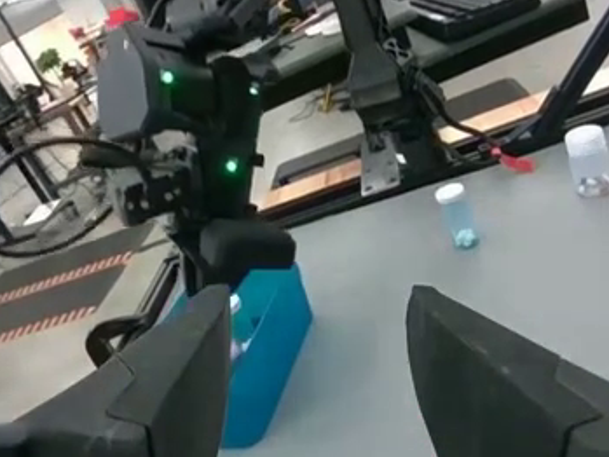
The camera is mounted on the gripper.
In this image, the depth of the point at x=280, y=283 is roughly 56.1 cm.
The point at x=47, y=293 is at a depth of 332.9 cm.
Measured point to point, the point at x=47, y=293 and the point at x=280, y=283 are 318.0 cm apart.
In this image, the depth of the point at x=35, y=297 is roughly 335.3 cm.
The point at x=116, y=349 lies at roughly 67.6 cm from the camera.
In this image, the depth of the point at x=433, y=262 is roughly 57.1 cm.
